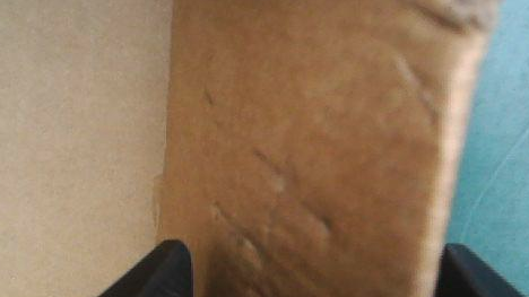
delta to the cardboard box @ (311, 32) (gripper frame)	Left: 0 inches, then up: 2 inches, then back: 0 inches.
